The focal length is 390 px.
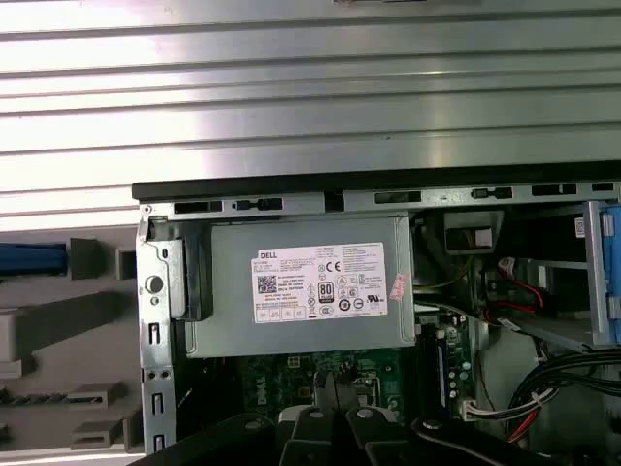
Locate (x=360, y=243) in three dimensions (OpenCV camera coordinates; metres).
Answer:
(0.029, 0.003, 0.223)

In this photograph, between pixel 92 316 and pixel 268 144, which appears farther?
pixel 268 144

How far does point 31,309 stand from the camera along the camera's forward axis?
0.838 ft

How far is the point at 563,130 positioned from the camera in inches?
15.36

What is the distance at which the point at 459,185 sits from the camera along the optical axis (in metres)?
0.216

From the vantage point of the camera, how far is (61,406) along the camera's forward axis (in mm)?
356

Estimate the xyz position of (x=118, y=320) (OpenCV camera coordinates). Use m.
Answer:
(-0.185, 0.080, 0.368)

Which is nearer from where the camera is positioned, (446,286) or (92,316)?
(92,316)

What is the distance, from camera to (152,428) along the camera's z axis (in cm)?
20.4

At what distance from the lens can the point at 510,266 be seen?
12.02 inches

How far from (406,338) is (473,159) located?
241 mm

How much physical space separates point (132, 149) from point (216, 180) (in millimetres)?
219

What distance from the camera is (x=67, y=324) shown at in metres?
0.291

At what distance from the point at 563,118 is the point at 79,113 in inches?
19.35

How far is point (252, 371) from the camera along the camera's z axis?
0.358 metres

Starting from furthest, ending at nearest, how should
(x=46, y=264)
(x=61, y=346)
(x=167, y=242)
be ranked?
(x=61, y=346) > (x=46, y=264) > (x=167, y=242)

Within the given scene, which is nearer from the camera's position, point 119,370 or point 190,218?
point 190,218

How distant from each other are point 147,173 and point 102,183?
46 mm

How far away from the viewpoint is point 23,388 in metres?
0.361

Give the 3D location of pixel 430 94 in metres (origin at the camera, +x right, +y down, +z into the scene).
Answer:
(0.122, -0.145, 0.389)

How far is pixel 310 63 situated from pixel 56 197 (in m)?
0.286

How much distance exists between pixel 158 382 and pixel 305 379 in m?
0.179

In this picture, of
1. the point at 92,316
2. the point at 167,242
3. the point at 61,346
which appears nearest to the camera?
the point at 167,242
